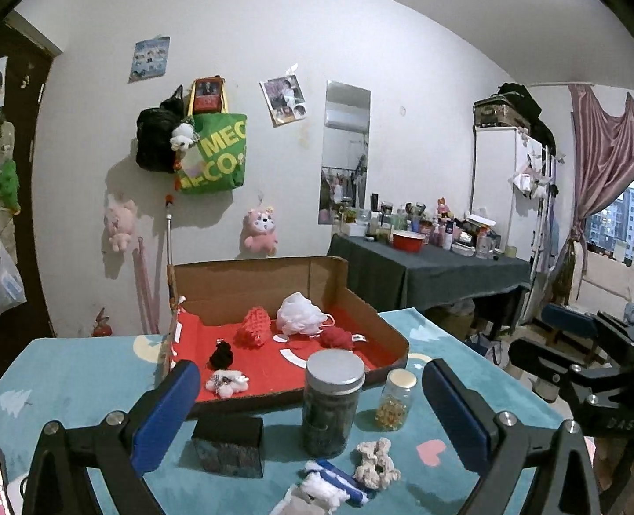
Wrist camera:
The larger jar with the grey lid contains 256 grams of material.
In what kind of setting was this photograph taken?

It was taken indoors, in a lived-in room with white walls.

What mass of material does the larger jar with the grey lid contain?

256 grams

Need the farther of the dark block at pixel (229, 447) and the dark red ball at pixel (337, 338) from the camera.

The dark red ball.

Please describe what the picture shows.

The picture shows black gripper arms around a table with a light blue patterned cover, on which an open cardboard box, jars and small soft items are placed, with bags and plush toys hanging on the wall behind.

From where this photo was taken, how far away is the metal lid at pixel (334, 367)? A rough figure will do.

234 millimetres.

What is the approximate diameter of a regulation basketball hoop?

About 46 centimetres (18 inches)

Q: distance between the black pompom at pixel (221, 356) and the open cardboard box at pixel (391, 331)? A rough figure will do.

279 millimetres.

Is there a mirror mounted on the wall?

Yes, a tall, narrow mirror is mounted on the wall.

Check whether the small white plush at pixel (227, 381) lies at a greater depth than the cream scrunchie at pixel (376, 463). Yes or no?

Yes.

